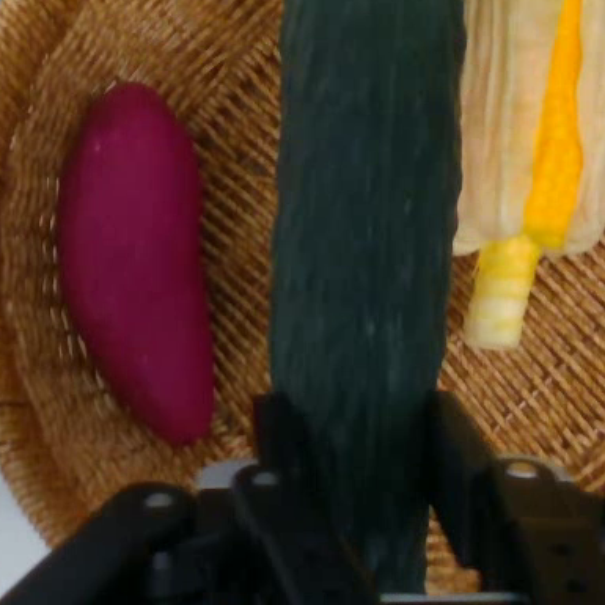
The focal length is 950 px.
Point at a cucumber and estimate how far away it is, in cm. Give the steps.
Location: (360, 277)
Opposite edges: (272, 272), (448, 279)
Size in pixels = sqrt((448 - 272)**2 + (279 - 272)**2) = 176 px
Physical size ~ 3.3 cm
Distance = focal length * physical size / size in pixels = 950 * 3.3 / 176 = 17.8 cm
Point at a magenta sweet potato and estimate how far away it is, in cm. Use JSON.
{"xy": [137, 264], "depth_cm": 29.4}
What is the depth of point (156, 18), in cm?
31.3
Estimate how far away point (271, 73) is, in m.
0.330
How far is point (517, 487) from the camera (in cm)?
14.3
